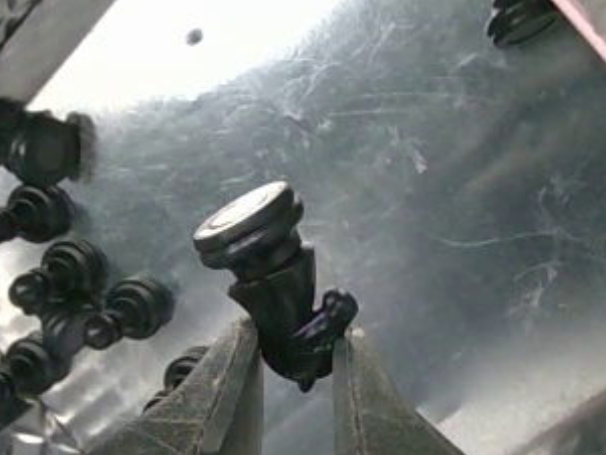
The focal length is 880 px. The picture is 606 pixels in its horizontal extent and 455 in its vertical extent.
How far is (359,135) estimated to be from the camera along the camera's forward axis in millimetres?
198

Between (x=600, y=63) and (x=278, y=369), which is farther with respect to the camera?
(x=600, y=63)

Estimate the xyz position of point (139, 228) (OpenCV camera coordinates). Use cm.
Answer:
(-4.1, 0.0, 22.2)

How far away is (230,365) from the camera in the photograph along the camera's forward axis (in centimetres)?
11.9

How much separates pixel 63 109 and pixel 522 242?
11.7 centimetres

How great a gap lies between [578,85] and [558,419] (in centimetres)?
7.6

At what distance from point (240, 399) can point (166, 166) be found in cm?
11.7

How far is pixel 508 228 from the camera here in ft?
0.627

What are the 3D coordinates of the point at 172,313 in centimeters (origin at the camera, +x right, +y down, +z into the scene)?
(-3.3, 2.2, 22.5)

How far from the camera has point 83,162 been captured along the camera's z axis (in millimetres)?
223

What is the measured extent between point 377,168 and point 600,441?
8.0 cm

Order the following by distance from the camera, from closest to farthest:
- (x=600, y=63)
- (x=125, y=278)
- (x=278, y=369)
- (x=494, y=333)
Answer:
1. (x=278, y=369)
2. (x=600, y=63)
3. (x=494, y=333)
4. (x=125, y=278)

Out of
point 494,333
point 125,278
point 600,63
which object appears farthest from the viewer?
point 125,278

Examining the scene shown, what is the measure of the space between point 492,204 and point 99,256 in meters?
0.102

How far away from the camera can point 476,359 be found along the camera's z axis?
0.201m

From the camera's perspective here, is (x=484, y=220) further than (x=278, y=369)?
Yes

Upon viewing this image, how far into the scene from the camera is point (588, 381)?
19.3cm

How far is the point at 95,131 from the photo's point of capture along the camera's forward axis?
0.220m

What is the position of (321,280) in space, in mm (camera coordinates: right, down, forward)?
(4, 13, 209)

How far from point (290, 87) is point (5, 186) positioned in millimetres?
84

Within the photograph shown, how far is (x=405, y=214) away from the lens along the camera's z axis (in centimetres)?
19.9

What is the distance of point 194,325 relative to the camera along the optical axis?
8.81 inches

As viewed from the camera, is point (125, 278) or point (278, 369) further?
point (125, 278)
